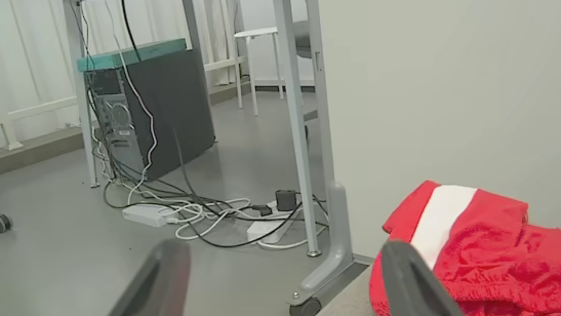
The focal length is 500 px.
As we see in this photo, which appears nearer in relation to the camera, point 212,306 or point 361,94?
point 361,94

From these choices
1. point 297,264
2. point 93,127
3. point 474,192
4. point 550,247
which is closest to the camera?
point 550,247

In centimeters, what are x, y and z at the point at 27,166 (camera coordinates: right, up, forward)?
(-134.4, -5.3, 272.1)

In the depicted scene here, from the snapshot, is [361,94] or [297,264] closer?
[361,94]

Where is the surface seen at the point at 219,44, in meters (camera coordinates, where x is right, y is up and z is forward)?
(-0.418, 0.788, 3.689)

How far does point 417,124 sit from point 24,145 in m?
2.480

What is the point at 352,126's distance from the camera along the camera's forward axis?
0.996 metres

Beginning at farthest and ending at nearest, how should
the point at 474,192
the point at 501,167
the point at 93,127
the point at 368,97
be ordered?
1. the point at 93,127
2. the point at 368,97
3. the point at 501,167
4. the point at 474,192

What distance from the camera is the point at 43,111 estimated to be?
284.1 centimetres

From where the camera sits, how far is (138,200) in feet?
6.095

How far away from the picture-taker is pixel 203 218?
1612mm

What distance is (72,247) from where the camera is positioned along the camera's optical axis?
1595 millimetres

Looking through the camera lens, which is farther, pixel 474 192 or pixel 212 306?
pixel 212 306

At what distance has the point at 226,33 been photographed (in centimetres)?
368.7

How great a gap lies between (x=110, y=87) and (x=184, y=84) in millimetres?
336

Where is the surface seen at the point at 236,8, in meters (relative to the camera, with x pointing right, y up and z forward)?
(-0.295, 1.019, 3.627)

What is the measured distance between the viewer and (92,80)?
1947mm

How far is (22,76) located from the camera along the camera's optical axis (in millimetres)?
2786

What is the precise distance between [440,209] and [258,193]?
125.8 centimetres

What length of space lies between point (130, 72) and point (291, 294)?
1.162 m

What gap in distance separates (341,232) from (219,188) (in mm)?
833

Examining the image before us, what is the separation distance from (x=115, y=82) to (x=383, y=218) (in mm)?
1266

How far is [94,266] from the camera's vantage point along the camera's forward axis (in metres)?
1.435
